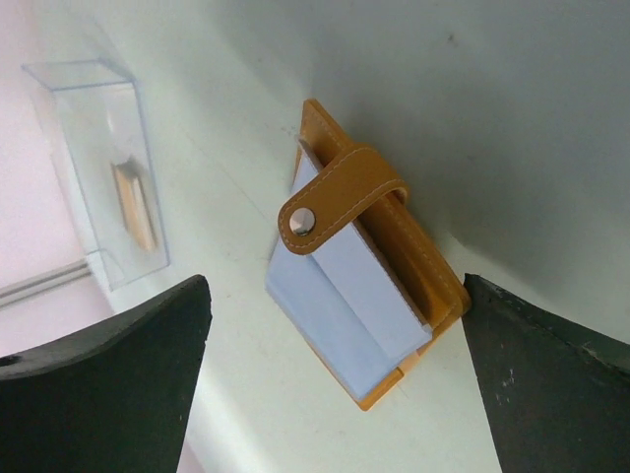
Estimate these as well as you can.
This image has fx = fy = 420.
Give the along-axis distance from the fingertip plane to the card holder at (352,199). Answer in a sentence.
To be level with the card holder at (352,199), the gripper must still advance 1.6 centimetres.
Give the lateral move that would center the gripper on the card holder at (352,199). Answer in a sentence.
I need to move sideways to line up with the card holder at (352,199), and the move is 0.6 centimetres right.
